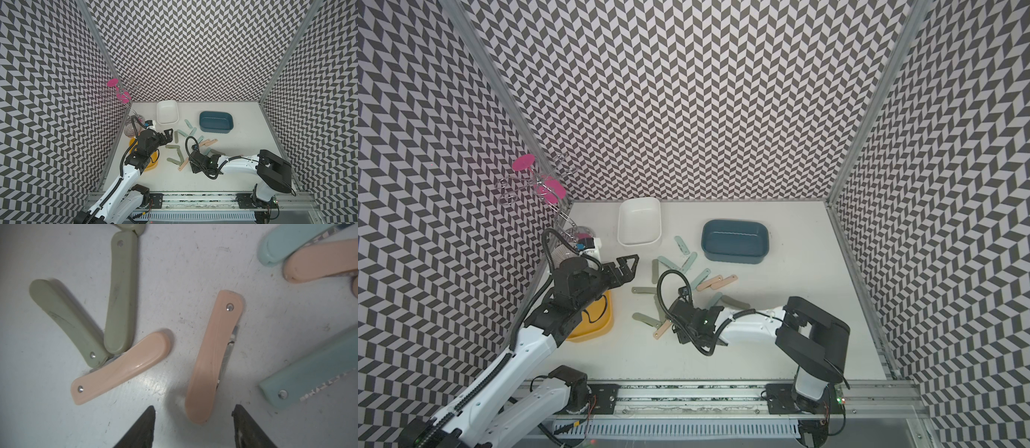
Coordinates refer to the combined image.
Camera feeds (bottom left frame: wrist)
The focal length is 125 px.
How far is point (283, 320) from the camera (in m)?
0.098
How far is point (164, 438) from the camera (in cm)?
10.6
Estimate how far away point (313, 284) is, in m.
0.096
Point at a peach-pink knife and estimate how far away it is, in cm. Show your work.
Location: (213, 358)
Edges: (198, 352), (227, 361)
Size in pixels = √((227 − 198)² + (361 − 352)²) = 30 px
Real size ≈ 2.5 cm
Depth = focal length × real size / size in pixels = 125 × 2.5 / 30 = 10.4 cm
